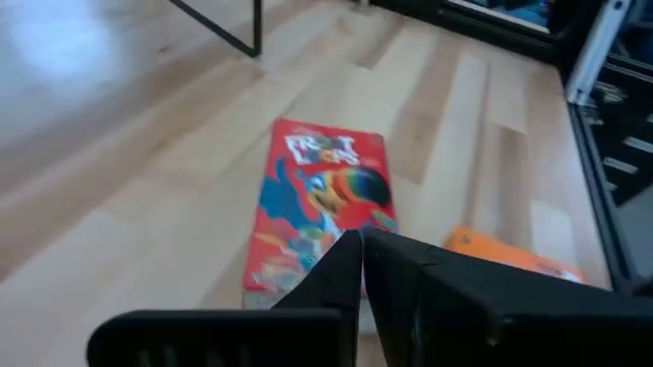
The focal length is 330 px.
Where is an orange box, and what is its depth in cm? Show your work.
Pixel: (467, 243)
Edge pixels: (449, 236), (581, 274)
Size in pixels = sqrt((581 - 449)**2 + (274 - 236)**2) = 137 px
Physical size ~ 7.5 cm
Distance from the camera = focal length * physical size / size in pixels = 330 * 7.5 / 137 = 18.1 cm
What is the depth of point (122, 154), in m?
0.23
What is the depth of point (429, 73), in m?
0.40
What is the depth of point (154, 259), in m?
0.18
